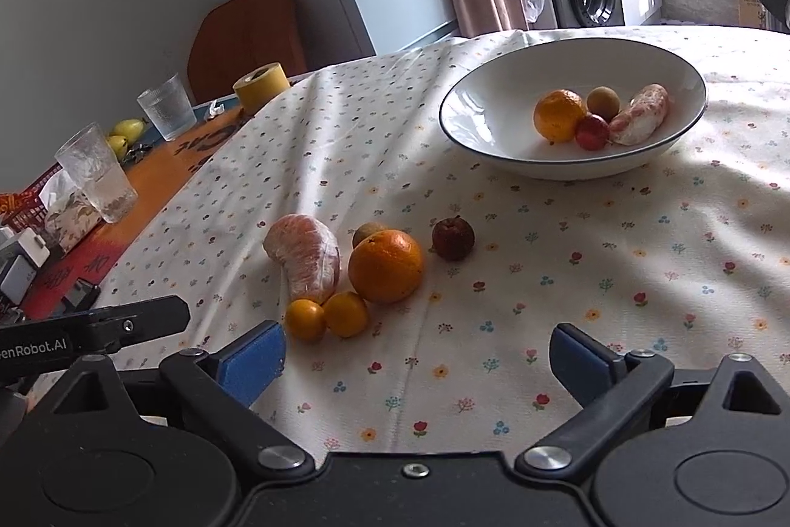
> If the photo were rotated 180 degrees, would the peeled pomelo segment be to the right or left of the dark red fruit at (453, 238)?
right
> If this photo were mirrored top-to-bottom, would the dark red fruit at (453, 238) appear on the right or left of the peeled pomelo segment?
right
